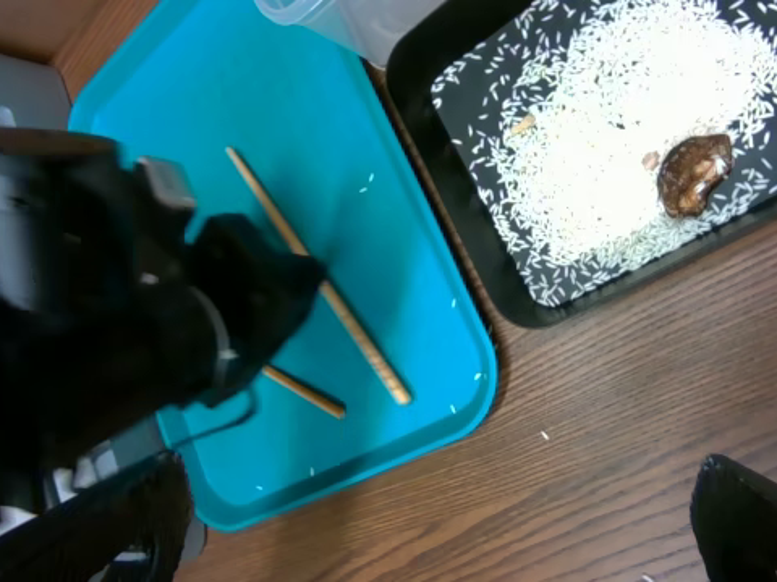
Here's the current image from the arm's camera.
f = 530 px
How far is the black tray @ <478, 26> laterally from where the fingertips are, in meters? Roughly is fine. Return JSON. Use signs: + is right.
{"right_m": 0.02}
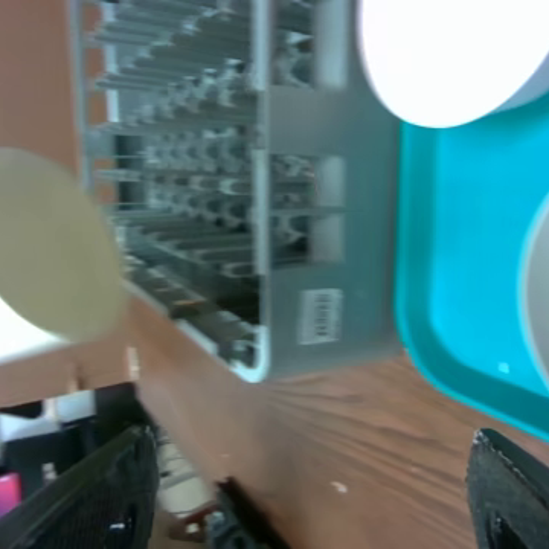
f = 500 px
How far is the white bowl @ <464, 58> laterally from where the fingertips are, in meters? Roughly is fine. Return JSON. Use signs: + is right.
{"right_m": 0.07}
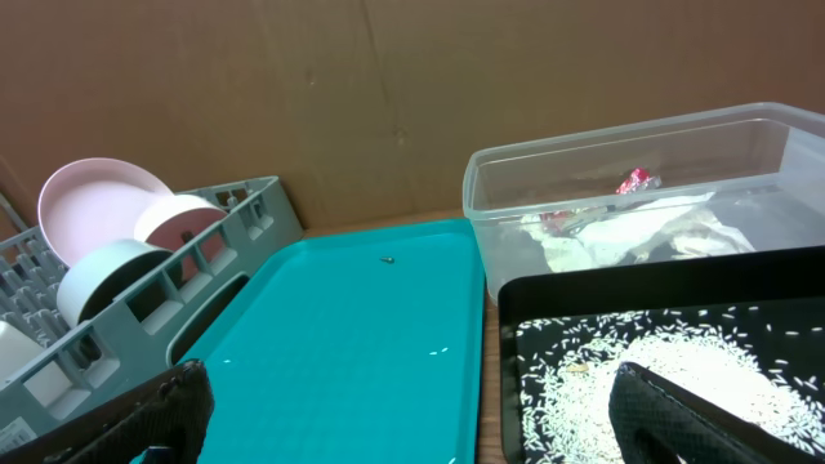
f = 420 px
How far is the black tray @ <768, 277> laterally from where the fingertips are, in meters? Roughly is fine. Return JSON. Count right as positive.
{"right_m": 0.28}
